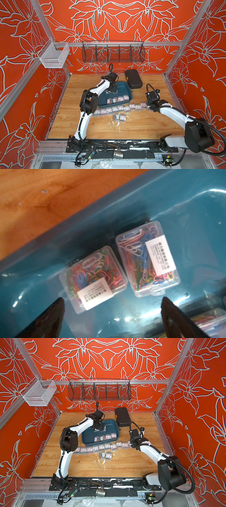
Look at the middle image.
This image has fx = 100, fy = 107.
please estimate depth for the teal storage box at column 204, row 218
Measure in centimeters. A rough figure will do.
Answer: 12 centimetres
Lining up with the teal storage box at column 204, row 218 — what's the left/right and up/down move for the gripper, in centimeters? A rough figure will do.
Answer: 11 centimetres to the right, 6 centimetres up
